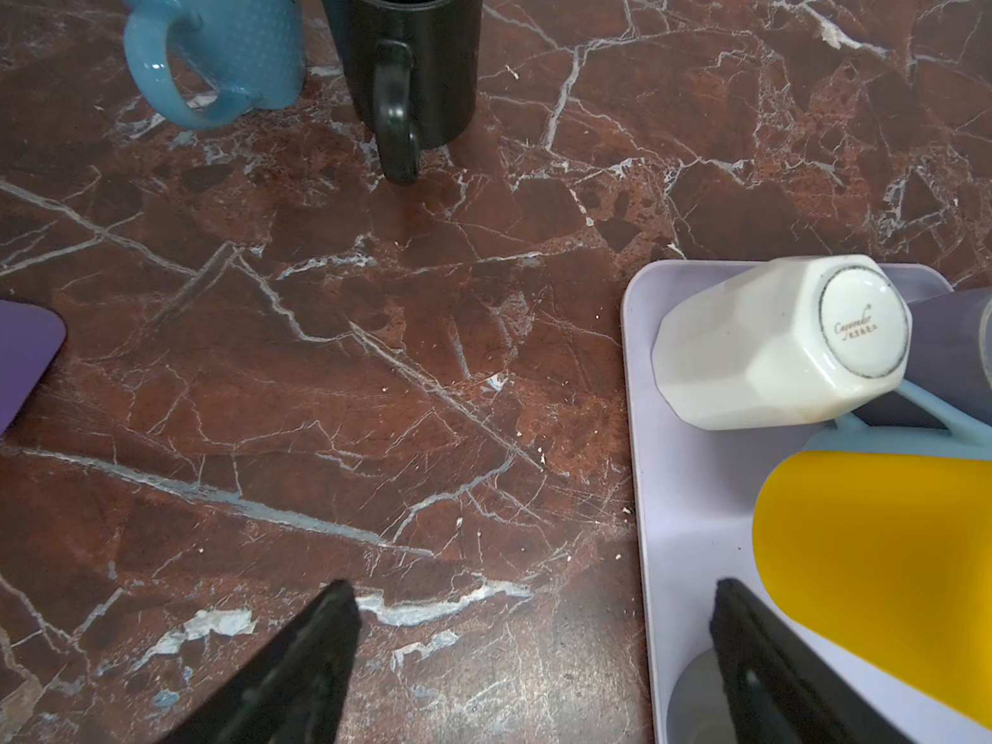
Coming at the black mug at pixel <404, 25> from the same side as the pale blue mug at pixel <229, 25>: is that the left or right in the camera image? Answer: Left.
If I'm looking into the lens and want the pale blue mug at pixel <229, 25> moved next to the black mug at pixel <404, 25>, do I move it to my right or left? Answer: Left.
